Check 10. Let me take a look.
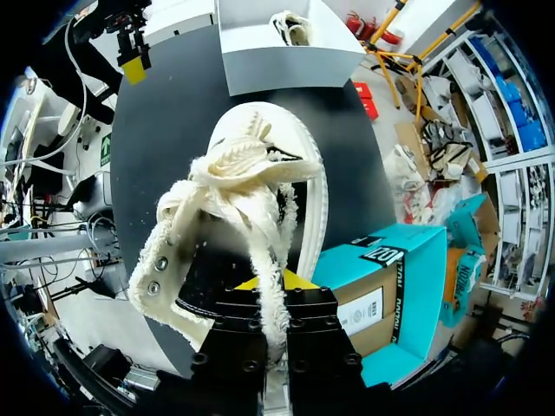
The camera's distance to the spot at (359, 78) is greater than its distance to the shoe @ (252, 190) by 112.6 centimeters.
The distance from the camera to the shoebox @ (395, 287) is 38.0 centimeters.
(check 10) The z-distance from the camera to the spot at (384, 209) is 38.8 centimeters.
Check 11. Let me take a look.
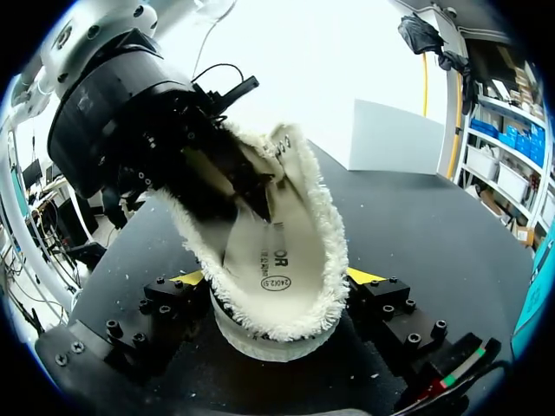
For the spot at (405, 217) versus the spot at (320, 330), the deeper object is the spot at (405, 217).
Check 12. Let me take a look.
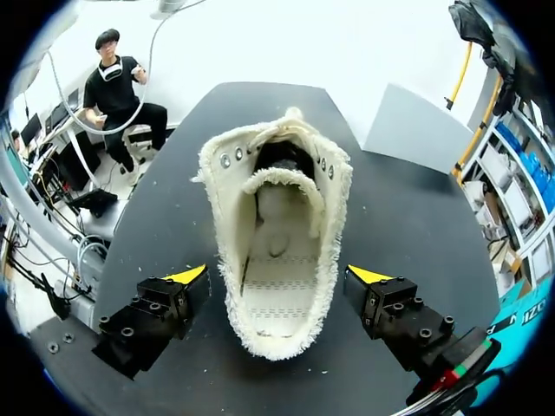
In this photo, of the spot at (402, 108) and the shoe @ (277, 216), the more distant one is the spot at (402, 108).
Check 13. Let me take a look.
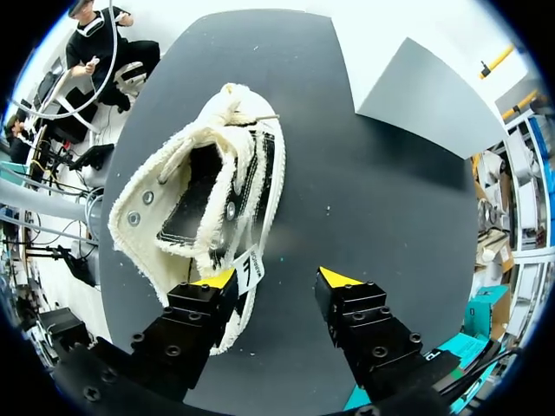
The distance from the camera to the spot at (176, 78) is 21.4 centimeters.
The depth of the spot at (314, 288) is 17.6 centimeters.
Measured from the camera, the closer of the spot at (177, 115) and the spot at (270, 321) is the spot at (270, 321).
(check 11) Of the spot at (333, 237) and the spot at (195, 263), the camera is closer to the spot at (333, 237).
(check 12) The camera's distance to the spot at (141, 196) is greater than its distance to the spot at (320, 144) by 6.2 centimeters.
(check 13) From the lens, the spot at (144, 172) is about 9.5 centimeters away.
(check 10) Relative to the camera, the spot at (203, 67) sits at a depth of 35.3 centimeters.
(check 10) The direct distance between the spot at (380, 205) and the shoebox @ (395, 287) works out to 23.0 centimeters.
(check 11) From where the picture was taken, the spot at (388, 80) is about 110.8 centimeters away.
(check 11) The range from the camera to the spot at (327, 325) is 6.4 centimeters.
